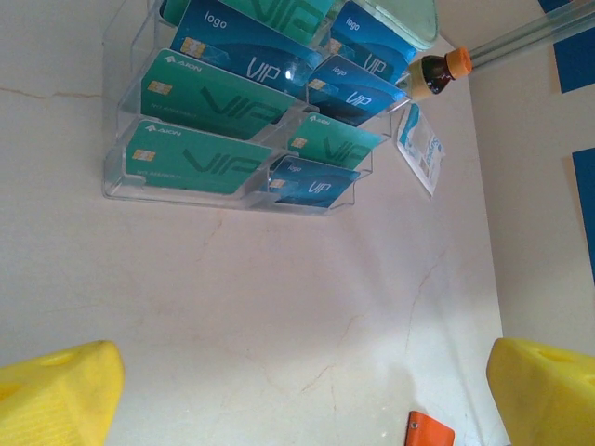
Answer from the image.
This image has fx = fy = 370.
The surface at x=542, y=308: how much farther than the surface at x=262, y=176 (millimetres)? A rough figure will do. Answer in JSON. -> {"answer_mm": 397}
Is it more than 390 millimeters from the camera to the cards at x=214, y=98? Answer in JSON. -> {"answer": false}
Looking at this photo, what's the depth of the rack at x=114, y=181 (millimetres)? A rough figure will do. Answer in JSON. -> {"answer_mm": 203}
What's the distance between the rack at x=114, y=181 and the cards at x=214, y=98 (millimetres)? A rough figure will do. Answer in JSON. -> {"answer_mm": 73}
Which has the larger depth value, the surface at x=52, y=307 or the surface at x=173, y=251? Answer in JSON. -> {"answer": "surface at x=173, y=251"}
distance from camera to the surface at x=444, y=279 (millimetres)? A rough figure will do. Answer in JSON. -> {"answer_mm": 495}
Could you estimate how far the surface at x=163, y=45 is from the camera (millimetres)? A rough figure will do. Answer in JSON. -> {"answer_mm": 175}
